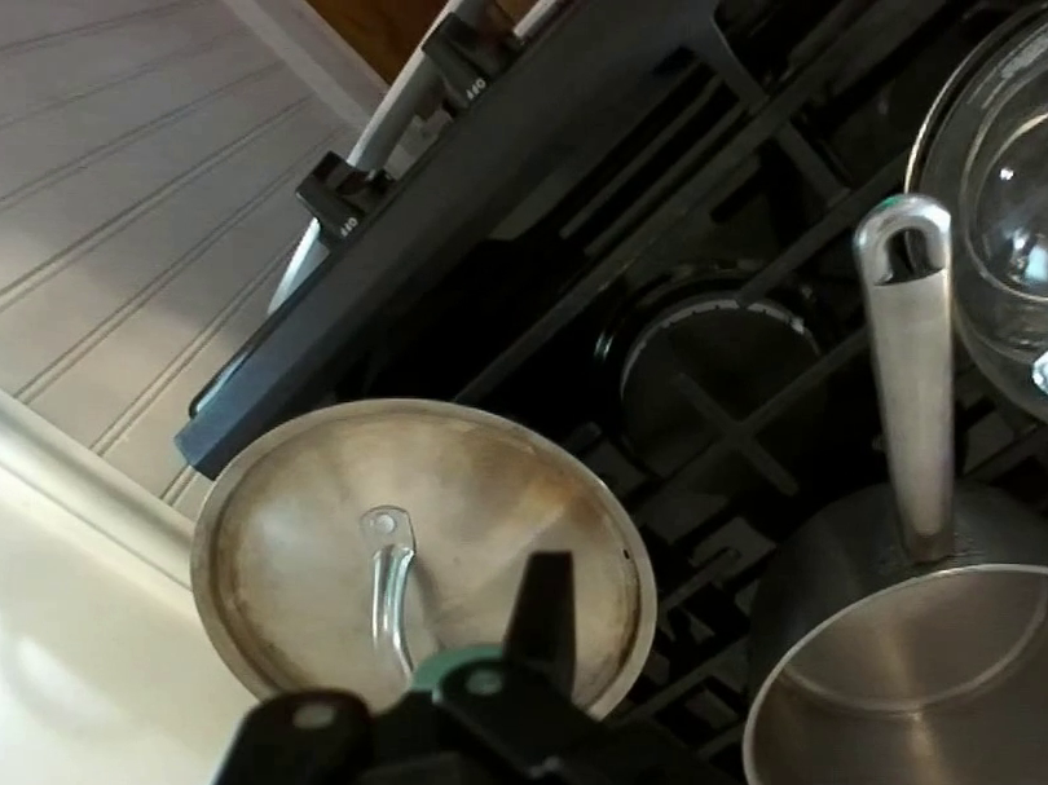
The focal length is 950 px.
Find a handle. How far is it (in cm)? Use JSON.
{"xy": [908, 301], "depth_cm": 29.9}
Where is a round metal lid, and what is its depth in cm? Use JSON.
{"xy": [500, 495], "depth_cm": 37.6}
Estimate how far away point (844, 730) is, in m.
0.504
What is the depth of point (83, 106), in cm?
70.4
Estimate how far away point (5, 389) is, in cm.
49.9
